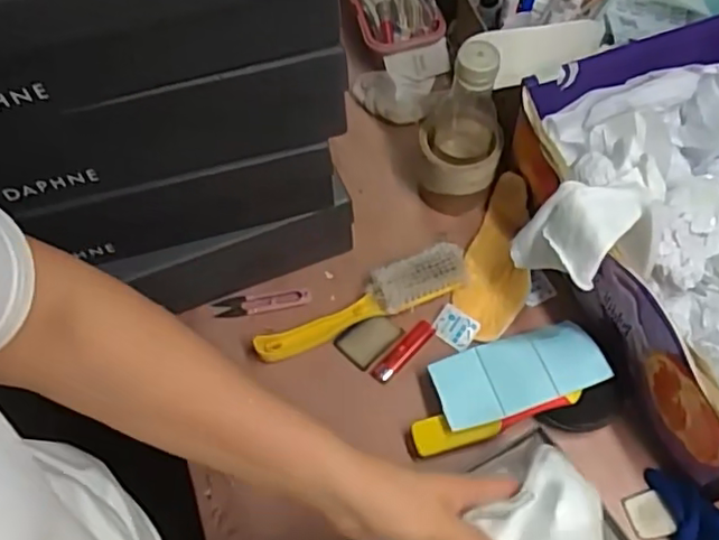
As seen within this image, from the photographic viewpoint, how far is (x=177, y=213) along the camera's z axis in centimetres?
60.4

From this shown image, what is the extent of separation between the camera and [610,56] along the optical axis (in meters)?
0.688

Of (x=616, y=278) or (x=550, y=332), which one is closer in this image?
(x=616, y=278)

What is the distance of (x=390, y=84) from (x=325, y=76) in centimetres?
34.2

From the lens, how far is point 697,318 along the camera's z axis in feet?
1.939

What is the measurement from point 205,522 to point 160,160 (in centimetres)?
32.6

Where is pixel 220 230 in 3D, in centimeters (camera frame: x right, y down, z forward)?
(-13.0, -3.7, 63.9)

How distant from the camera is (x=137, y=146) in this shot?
0.534 metres

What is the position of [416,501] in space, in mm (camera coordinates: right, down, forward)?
(35, 143, 410)

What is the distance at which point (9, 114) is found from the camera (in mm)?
471

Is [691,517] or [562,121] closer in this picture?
[691,517]

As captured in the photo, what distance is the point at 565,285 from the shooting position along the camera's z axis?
706mm

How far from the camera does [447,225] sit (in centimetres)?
76.7

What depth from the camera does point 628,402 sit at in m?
0.653

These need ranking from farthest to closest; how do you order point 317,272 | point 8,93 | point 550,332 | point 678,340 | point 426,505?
point 317,272 > point 550,332 > point 678,340 > point 8,93 > point 426,505

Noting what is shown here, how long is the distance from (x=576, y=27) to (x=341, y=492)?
55.7 centimetres

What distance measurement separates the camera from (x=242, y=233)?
0.655 meters

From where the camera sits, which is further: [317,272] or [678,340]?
[317,272]

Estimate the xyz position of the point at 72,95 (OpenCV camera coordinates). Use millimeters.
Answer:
(-197, -119, 476)

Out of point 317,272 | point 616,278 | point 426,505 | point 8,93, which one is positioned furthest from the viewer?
point 317,272

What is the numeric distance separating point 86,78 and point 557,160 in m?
0.399

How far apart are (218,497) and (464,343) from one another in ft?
0.923

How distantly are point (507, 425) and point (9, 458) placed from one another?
43.8 cm
